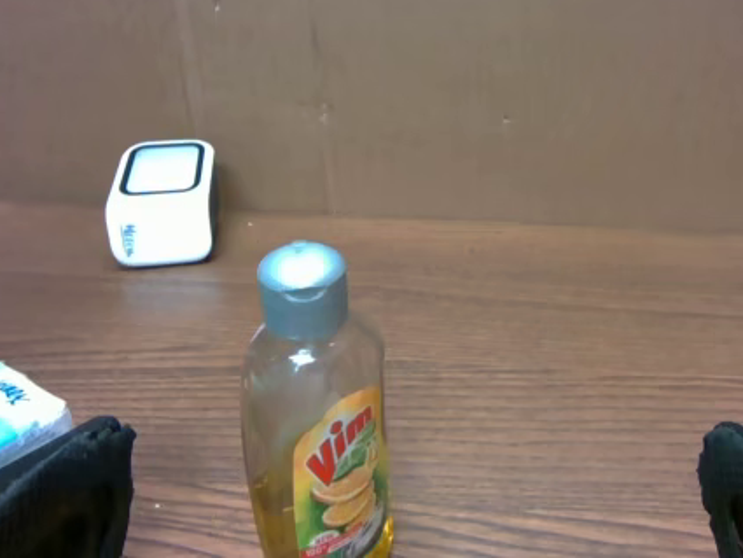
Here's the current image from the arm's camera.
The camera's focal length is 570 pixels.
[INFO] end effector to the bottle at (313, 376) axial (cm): 9.3
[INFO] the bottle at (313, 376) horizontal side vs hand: left
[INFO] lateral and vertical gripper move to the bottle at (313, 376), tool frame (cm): 4.2 left; 5.8 down
